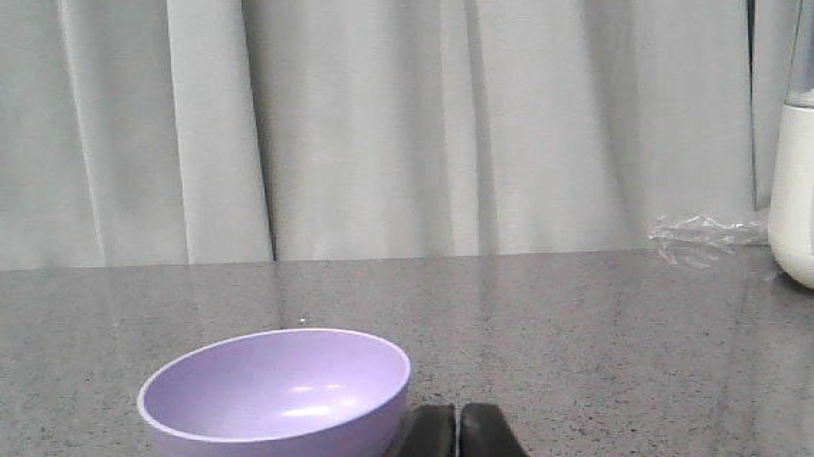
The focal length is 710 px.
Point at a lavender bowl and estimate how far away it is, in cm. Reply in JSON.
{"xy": [263, 420], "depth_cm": 40.0}
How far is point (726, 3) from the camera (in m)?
0.76
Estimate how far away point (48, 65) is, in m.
0.76
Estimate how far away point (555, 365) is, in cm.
50.9
